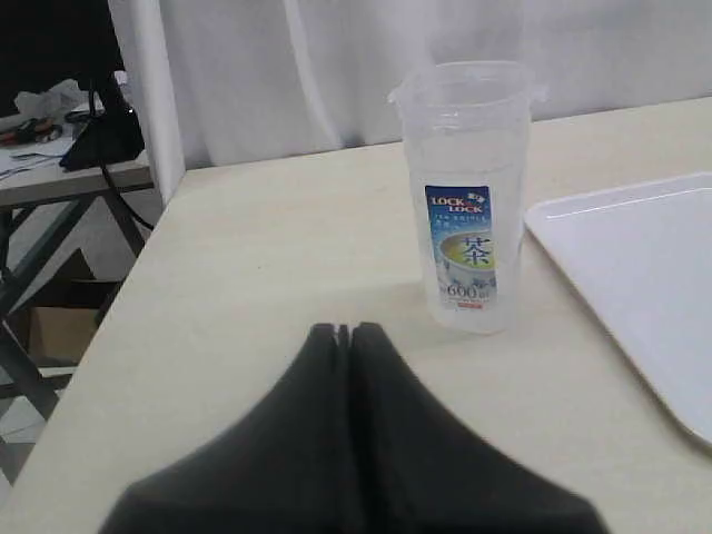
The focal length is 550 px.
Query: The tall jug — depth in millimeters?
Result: 318 millimeters
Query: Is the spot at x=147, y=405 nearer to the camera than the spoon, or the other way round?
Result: This image doesn't seem to have a spoon in it.
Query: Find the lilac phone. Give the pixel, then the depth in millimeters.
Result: There isn't a lilac phone in this view.
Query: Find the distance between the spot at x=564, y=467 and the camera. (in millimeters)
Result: 288 millimeters
